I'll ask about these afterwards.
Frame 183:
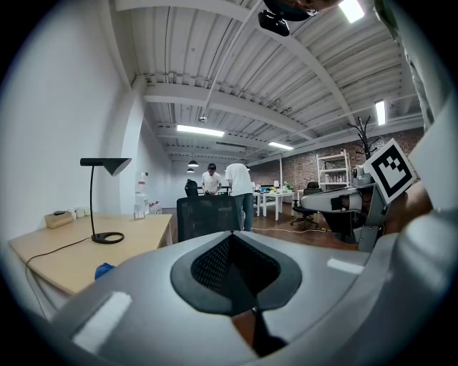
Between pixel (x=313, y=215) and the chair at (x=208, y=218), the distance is 353 centimetres.
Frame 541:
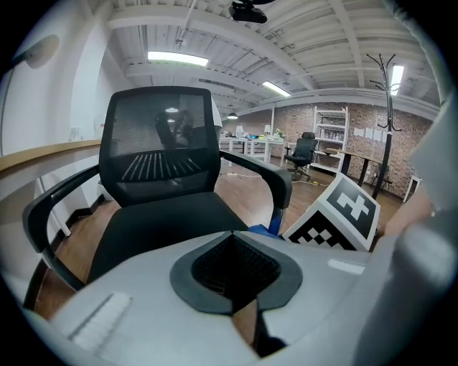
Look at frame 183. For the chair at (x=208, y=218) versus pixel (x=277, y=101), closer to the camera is the chair at (x=208, y=218).
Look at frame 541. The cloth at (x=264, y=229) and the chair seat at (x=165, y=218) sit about 34 centimetres from each other.
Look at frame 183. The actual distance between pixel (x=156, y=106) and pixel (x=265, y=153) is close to 515 centimetres.
